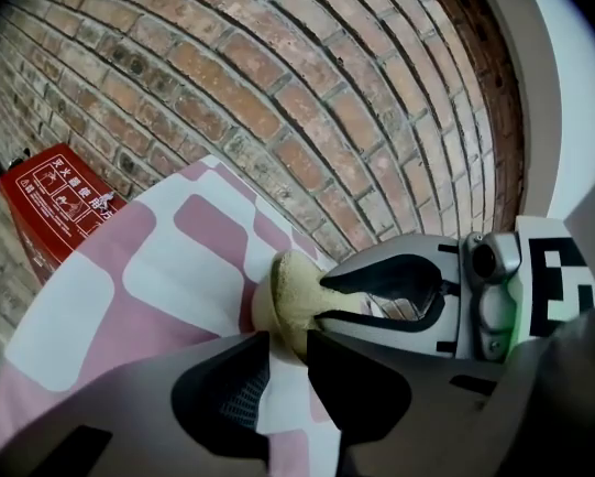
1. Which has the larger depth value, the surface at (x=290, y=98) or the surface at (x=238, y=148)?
the surface at (x=238, y=148)
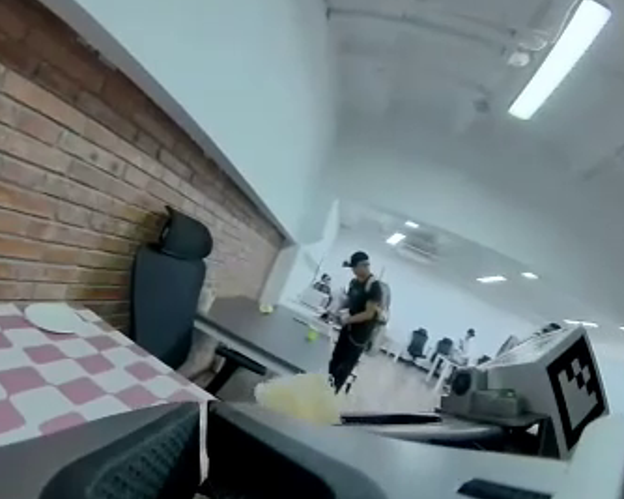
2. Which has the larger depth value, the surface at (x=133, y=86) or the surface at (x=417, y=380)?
the surface at (x=417, y=380)
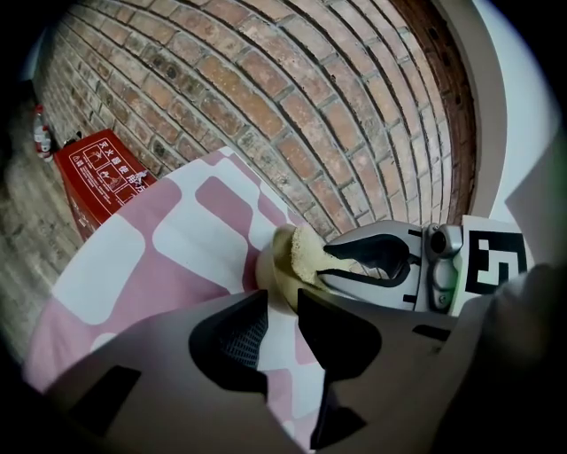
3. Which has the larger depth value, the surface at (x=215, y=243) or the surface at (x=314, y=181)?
the surface at (x=314, y=181)
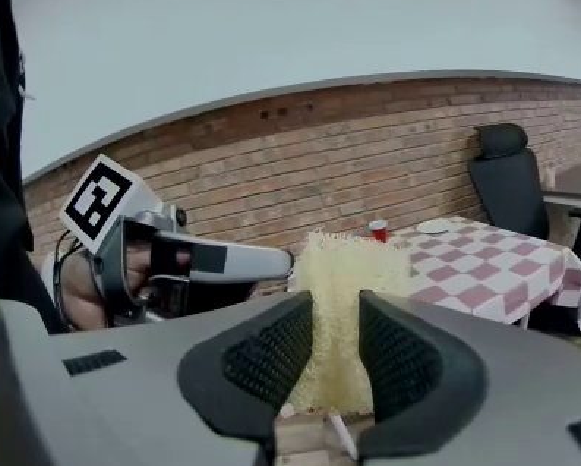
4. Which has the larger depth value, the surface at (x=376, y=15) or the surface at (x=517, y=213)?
the surface at (x=517, y=213)
